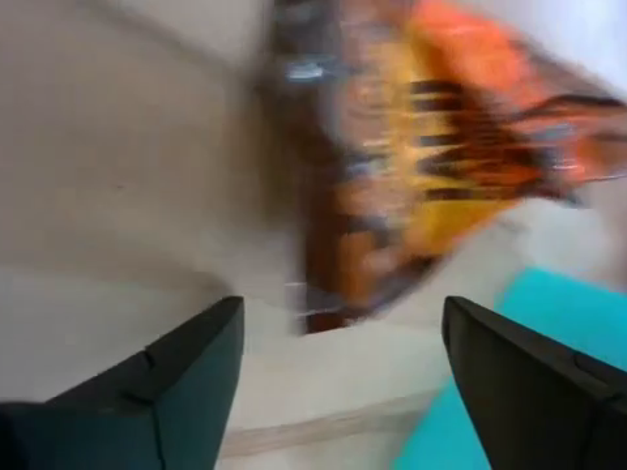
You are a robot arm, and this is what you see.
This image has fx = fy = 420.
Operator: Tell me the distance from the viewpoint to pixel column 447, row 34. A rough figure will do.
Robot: About 0.10 meters.
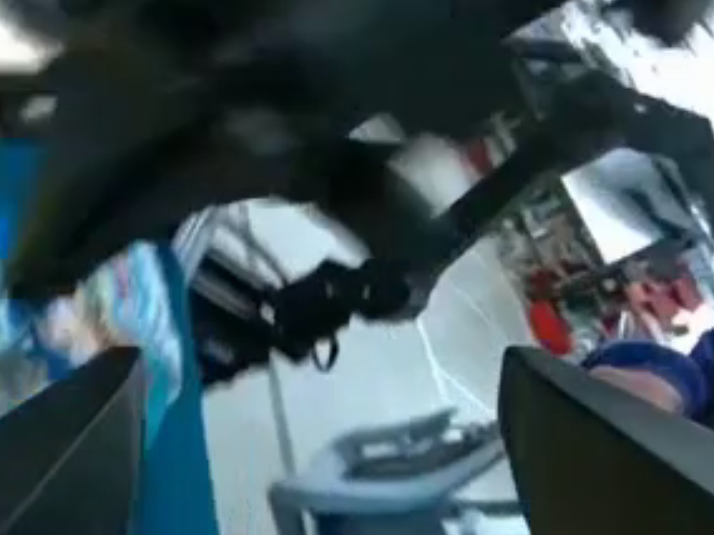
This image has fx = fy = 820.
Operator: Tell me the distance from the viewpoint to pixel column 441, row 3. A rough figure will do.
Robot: About 0.17 meters.
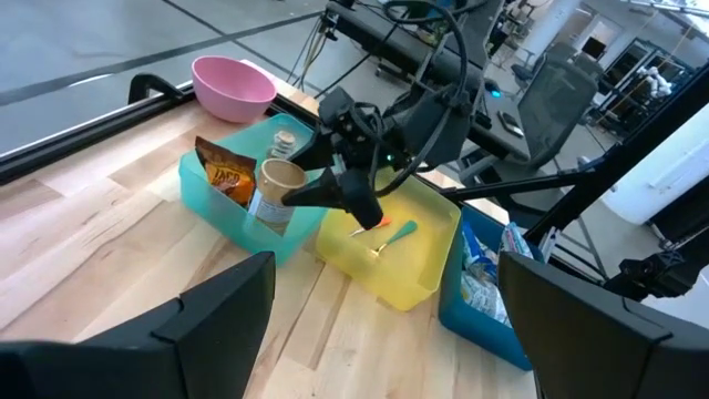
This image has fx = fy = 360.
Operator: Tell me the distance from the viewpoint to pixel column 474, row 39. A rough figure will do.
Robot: About 0.42 meters.
